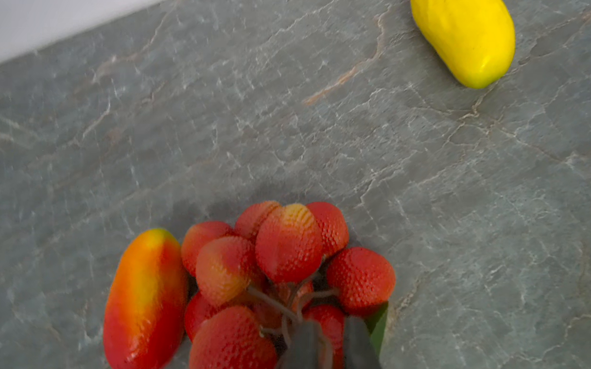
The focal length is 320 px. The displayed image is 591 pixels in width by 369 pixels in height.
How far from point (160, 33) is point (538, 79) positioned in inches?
14.32

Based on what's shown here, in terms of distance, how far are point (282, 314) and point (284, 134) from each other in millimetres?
142

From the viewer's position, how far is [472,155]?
221 millimetres

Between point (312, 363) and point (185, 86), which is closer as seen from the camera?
point (312, 363)

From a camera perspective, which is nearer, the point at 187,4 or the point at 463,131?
the point at 463,131

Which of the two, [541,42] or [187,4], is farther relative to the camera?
[187,4]

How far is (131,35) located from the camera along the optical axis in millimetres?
367

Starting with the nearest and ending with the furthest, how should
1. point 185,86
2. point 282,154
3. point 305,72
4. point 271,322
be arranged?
point 271,322, point 282,154, point 305,72, point 185,86

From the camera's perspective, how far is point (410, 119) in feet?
0.797

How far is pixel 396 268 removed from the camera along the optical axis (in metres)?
0.212

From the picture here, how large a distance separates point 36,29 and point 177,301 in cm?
38.7

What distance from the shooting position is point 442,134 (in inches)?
9.12

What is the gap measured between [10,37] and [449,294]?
1.761 feet

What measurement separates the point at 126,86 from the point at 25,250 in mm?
161

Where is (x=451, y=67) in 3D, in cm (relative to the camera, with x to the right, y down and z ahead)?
(11.5, -8.0, 22.2)

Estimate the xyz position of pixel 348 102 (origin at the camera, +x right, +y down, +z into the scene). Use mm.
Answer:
(46, -64, 263)

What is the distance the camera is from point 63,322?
0.878ft

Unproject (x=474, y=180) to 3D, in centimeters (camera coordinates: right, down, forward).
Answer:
(12.5, -0.3, 21.5)

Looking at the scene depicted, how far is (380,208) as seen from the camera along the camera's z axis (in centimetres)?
22.7

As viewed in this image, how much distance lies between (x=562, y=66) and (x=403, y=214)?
16.3cm

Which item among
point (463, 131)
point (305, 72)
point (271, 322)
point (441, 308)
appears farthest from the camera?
point (305, 72)

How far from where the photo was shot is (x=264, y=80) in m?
0.294

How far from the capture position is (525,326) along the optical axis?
0.182 m
